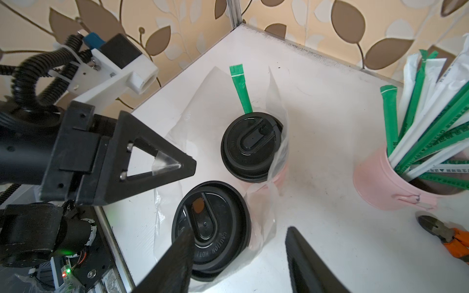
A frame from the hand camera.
To bring the jaws onto the green strip seen at x=388, y=89 vertically in the wrist view, the gripper should travel 0.06 m up.
For the fingers to line up with the lid seen at x=212, y=212, the hand should shift 0.03 m left.
Measured against the claw, the pink cup seen at x=386, y=191 lies right.
The estimated depth of the pink cup seen at x=386, y=191 from the camera is 0.25 m.
The green straw seen at x=427, y=175 lies roughly 0.31 m from the fingertips.
